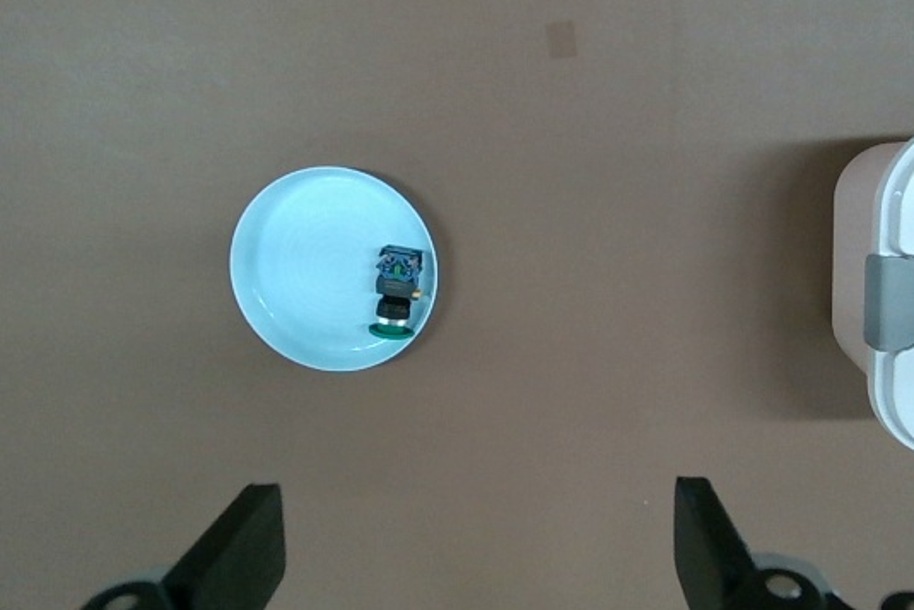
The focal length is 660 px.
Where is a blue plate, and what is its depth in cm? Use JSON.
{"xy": [308, 241], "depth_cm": 59.2}
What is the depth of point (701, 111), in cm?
56.5
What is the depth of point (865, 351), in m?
0.463
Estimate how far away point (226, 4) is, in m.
0.562
